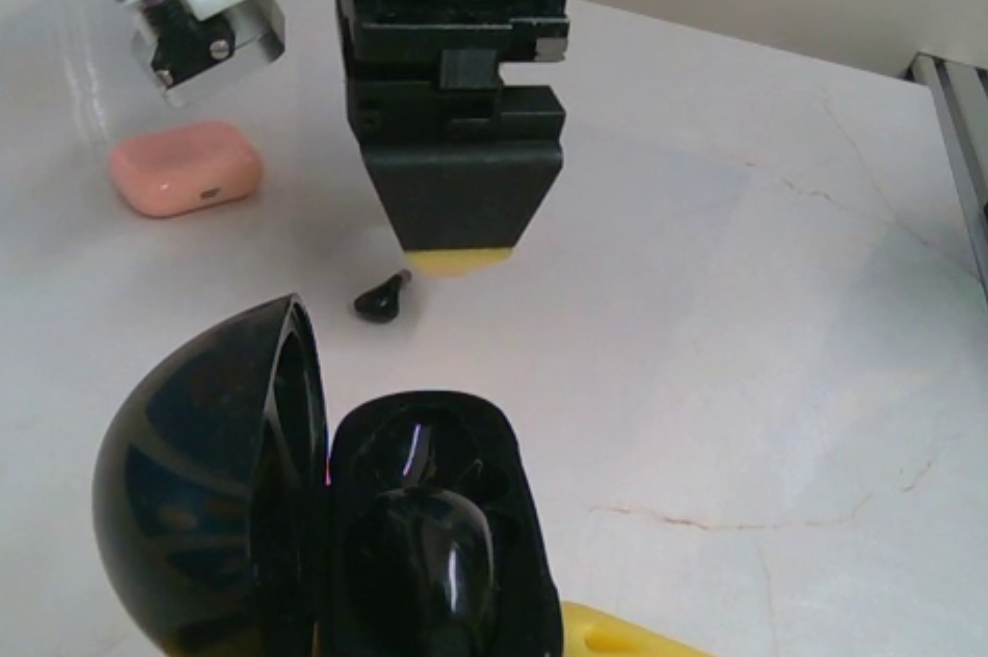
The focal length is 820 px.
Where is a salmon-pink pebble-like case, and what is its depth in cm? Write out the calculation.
Location: (202, 163)
Opposite edges: (115, 184), (257, 153)
Apparent size = √((257 − 115)² + (184 − 153)²) = 145 px
Real size ≈ 5.9 cm
Distance from the camera = focal length × real size ÷ apparent size = 820 × 5.9 ÷ 145 = 33.4 cm
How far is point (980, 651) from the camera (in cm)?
23.3
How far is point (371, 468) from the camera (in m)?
0.086
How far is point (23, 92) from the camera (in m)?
0.396
